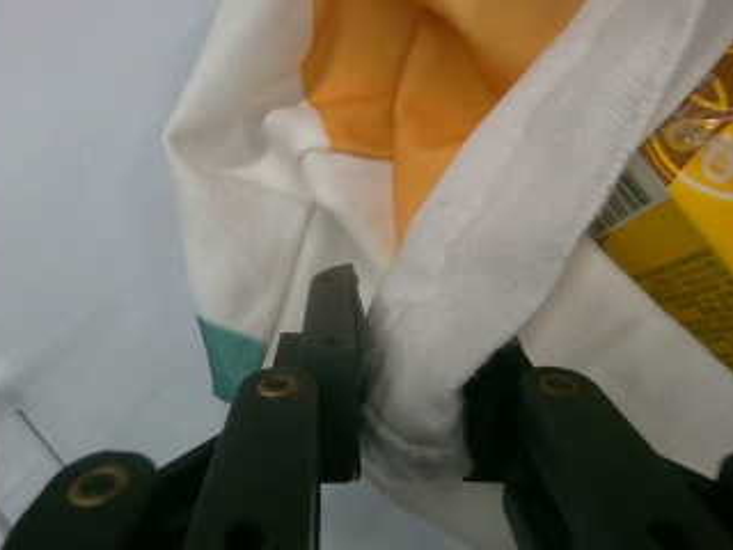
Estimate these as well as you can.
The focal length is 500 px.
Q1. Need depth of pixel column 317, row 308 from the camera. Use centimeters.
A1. Close to 8.7 centimeters.

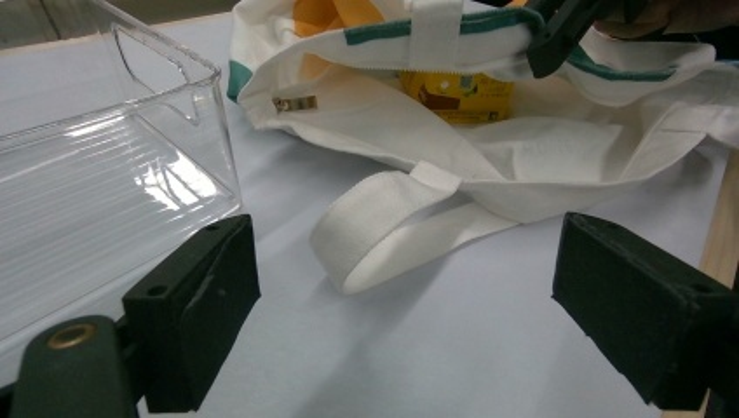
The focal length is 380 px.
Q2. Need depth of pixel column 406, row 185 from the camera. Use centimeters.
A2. Close to 16.6 centimeters.

